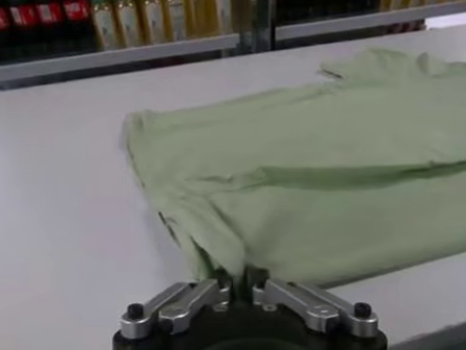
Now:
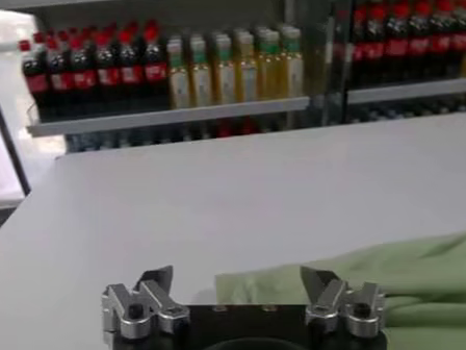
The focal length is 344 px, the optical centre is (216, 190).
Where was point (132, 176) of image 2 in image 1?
[55, 111]
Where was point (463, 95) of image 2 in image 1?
[385, 28]
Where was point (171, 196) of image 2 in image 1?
[95, 125]
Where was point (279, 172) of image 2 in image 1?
[202, 97]
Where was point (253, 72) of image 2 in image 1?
[181, 8]
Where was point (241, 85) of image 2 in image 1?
[170, 23]
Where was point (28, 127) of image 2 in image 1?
out of view
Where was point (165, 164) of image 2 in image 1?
[89, 97]
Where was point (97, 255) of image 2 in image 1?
[20, 181]
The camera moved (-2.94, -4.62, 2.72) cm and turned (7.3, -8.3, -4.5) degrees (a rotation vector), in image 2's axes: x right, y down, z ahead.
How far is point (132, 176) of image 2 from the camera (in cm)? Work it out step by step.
In image 1: (55, 111)
Lens distortion: small
Corrected for the turn = (55, 111) rotated by (-7.3, 8.3, 4.5) degrees = (119, 149)
Parallax in y = 149 − 176 = -27 px
Pixels from centre = 149 − 190 = -41 px
Depth = (focal length × move down − pixels from centre × move ahead) ÷ parallax = (344 × (-4.62) − (-41) × 2.72) ÷ (-27) = (-1589.28 − (-111.52)) ÷ (-27) = -1477.76 ÷ (-27) = 54.7 cm
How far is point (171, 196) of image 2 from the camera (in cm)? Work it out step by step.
In image 1: (95, 125)
Lens distortion: small
Corrected for the turn = (95, 125) rotated by (-7.3, 8.3, 4.5) degrees = (154, 164)
Parallax in y = 164 − 196 = -32 px
Pixels from centre = 164 − 190 = -26 px
Depth = (focal length × move down − pixels from centre × move ahead) ÷ parallax = (344 × (-4.62) − (-26) × 2.72) ÷ (-32) = (-1589.28 − (-70.72)) ÷ (-32) = -1518.56 ÷ (-32) = 47.5 cm
